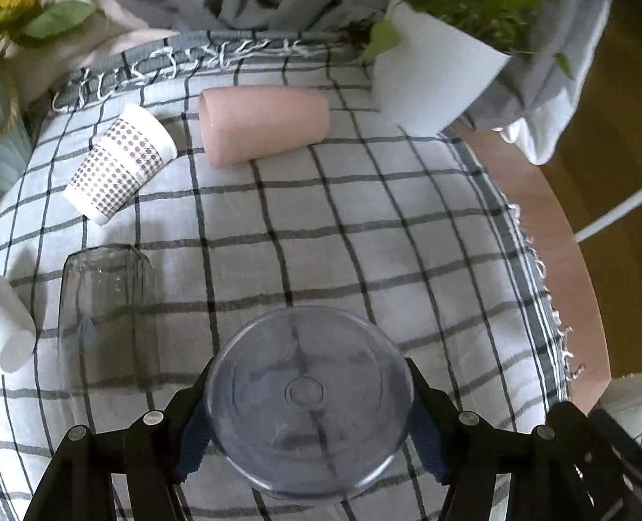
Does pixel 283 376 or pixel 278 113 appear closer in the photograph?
pixel 283 376

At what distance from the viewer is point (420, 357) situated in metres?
0.208

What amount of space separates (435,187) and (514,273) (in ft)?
0.422

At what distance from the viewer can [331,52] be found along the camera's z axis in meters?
0.341

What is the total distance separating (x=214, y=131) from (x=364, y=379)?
0.635 feet

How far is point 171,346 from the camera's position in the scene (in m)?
0.177

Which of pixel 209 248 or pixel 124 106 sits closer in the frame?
pixel 209 248

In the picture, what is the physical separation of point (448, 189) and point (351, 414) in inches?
10.94

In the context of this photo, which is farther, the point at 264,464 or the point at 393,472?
the point at 393,472

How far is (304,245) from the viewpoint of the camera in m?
0.227

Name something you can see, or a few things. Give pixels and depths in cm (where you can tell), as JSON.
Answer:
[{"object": "checked tablecloth", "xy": [361, 234], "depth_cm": 24.2}, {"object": "clear plastic cup", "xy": [310, 403]}]

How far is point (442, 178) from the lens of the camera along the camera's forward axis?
0.956ft

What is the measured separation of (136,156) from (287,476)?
0.232m

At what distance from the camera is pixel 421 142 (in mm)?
310

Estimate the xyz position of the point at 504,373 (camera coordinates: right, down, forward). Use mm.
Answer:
(177, 102, 215)

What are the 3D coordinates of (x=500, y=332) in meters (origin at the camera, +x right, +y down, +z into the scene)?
(0.175, 0.065, 0.231)

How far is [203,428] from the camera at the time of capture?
76 millimetres

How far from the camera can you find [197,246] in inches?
8.25
